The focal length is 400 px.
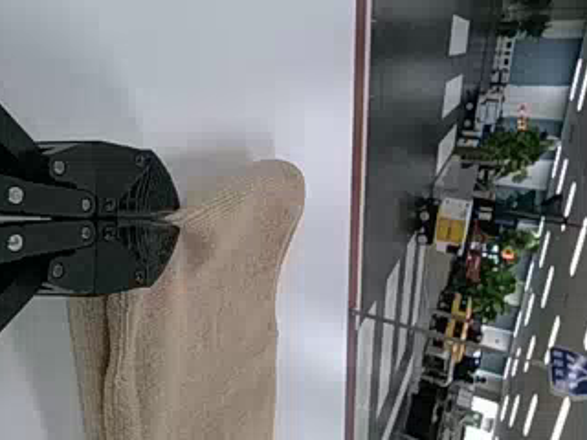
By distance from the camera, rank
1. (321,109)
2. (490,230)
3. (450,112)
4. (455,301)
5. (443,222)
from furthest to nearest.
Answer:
(490,230) → (455,301) → (450,112) → (443,222) → (321,109)

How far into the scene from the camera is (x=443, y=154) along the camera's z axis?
6.76 m

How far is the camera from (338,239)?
527 mm

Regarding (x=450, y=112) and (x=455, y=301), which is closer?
(x=450, y=112)

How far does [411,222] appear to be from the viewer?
535.2 cm

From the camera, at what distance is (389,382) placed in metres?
5.68

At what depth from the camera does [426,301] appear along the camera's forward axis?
24.544 feet

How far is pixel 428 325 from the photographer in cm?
826.0

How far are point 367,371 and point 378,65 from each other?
3189 millimetres

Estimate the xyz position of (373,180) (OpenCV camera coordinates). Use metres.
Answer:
(0.711, -0.351, 3.502)

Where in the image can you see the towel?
[208, 312]

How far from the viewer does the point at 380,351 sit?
15.960ft

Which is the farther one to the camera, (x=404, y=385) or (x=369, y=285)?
(x=404, y=385)

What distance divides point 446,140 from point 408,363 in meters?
4.02

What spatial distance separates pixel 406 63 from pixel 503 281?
8.28 meters

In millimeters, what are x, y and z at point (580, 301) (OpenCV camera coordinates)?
(5230, 1489, 6938)

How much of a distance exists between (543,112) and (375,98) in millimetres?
12336

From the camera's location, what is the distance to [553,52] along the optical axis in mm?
12491
